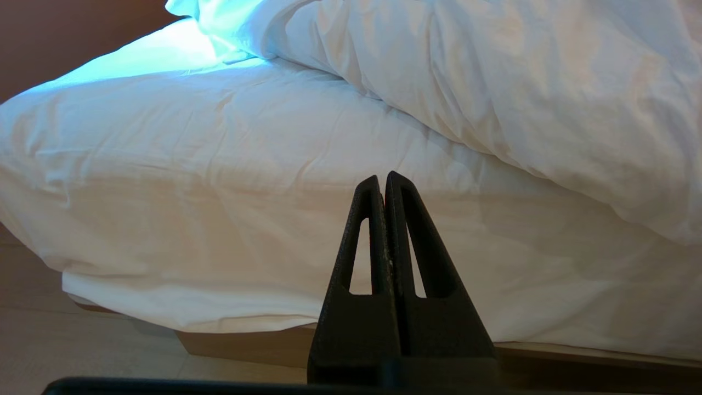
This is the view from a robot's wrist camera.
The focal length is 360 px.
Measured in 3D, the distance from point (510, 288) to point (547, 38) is 10.6 inches.
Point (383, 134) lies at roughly 15.6 inches from the camera.
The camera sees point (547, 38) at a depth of 11.4 inches.
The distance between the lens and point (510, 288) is 16.4 inches.
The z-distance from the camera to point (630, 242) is 14.1 inches.
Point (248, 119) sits 16.9 inches from the camera.
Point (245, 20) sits 20.4 inches from the camera.
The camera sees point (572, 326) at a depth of 16.9 inches.
